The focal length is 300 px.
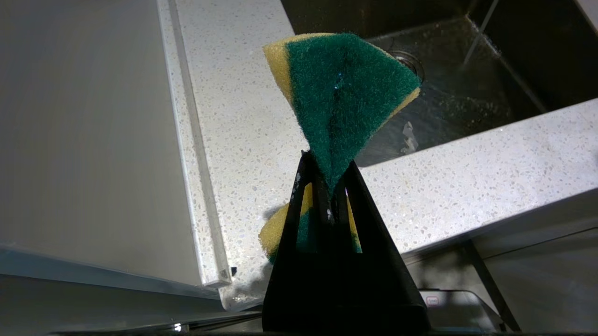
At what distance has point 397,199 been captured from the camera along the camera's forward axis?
335 mm

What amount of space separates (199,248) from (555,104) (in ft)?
2.276

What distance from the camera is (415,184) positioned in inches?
13.47

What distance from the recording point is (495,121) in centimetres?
62.8

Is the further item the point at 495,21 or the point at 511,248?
the point at 511,248

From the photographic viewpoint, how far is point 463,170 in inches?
13.75

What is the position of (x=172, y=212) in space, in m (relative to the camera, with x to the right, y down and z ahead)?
(-0.100, 0.031, 0.236)

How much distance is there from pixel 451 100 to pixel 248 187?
20.51 inches

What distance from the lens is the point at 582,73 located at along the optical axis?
1.706 ft

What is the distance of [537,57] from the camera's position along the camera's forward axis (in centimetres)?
59.8

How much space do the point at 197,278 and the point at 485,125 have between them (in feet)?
2.063

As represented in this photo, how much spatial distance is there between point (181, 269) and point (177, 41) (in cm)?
28.4

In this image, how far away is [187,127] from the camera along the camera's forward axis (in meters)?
0.315

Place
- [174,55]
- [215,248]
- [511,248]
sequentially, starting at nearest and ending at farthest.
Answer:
[215,248] → [174,55] → [511,248]

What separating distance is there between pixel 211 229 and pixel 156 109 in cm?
11.9

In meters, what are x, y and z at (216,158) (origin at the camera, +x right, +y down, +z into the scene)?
(-0.097, -0.016, 0.349)

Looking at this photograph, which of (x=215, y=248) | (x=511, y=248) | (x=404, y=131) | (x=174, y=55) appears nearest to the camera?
(x=215, y=248)

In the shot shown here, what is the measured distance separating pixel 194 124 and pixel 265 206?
122mm

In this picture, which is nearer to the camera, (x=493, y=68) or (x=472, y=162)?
(x=472, y=162)

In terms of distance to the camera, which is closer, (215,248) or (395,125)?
(215,248)

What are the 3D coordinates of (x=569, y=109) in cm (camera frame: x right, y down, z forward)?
(32.9, -7.6, 36.9)

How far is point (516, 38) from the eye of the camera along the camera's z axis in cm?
63.8

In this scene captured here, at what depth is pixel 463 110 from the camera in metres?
0.639
